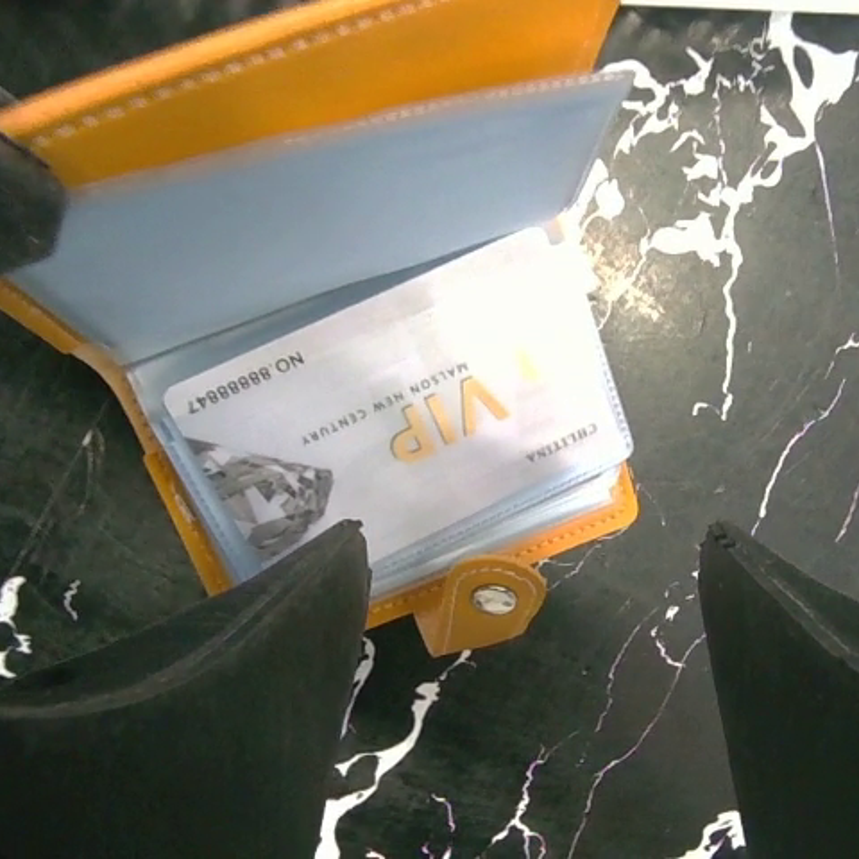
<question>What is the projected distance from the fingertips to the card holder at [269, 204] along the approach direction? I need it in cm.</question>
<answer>2.0 cm</answer>
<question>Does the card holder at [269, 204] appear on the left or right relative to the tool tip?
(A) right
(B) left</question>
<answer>(B) left</answer>
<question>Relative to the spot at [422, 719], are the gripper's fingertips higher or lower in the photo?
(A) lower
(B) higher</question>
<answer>(B) higher</answer>
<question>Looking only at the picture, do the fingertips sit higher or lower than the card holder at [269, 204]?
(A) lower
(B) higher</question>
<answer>(A) lower</answer>
